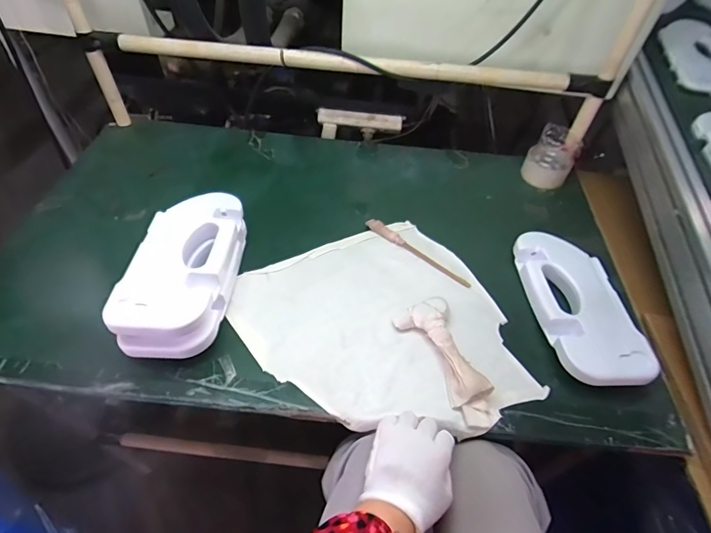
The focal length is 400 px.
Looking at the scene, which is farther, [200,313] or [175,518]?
[175,518]

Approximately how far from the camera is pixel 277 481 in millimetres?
1094

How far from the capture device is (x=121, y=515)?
40.88 inches

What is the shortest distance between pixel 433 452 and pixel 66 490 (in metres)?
1.139

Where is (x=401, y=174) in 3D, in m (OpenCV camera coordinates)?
(0.094, -0.188, 0.830)

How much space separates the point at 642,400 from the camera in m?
0.523

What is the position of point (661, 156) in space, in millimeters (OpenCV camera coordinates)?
(493, -178, 652)

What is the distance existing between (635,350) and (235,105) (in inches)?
42.05

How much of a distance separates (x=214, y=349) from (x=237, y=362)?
0.037 metres

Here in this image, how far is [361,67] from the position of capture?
0.711m

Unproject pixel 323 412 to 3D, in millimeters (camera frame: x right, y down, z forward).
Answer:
(-40, 181, 502)

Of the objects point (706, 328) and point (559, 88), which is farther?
point (559, 88)

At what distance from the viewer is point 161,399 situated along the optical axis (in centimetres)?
50.2

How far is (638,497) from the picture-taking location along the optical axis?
1.860 ft

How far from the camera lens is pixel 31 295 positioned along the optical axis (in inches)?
22.86

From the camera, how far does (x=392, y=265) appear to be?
654mm

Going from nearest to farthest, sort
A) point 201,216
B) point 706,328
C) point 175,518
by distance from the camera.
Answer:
point 706,328 → point 201,216 → point 175,518

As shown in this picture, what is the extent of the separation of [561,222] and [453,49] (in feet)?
1.341

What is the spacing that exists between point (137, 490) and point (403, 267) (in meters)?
0.954

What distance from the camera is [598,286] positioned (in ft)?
1.929

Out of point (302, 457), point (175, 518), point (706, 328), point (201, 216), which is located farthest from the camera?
point (175, 518)

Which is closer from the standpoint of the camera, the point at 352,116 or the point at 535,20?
the point at 535,20

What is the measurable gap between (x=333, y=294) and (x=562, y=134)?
0.549 meters
